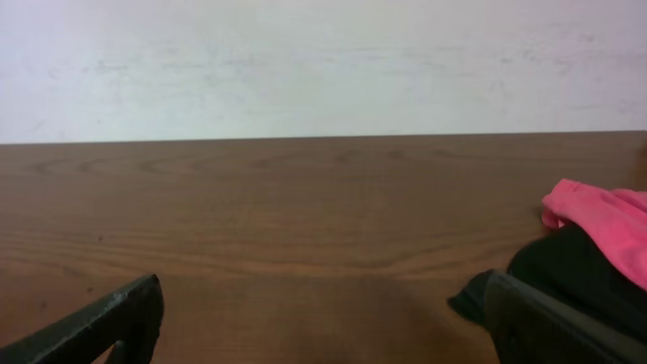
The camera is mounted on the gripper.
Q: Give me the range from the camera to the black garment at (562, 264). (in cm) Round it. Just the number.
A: 29
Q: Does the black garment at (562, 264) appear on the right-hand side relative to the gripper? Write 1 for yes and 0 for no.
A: 1
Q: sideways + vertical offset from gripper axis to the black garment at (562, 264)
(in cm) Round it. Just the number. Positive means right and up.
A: 22, -12
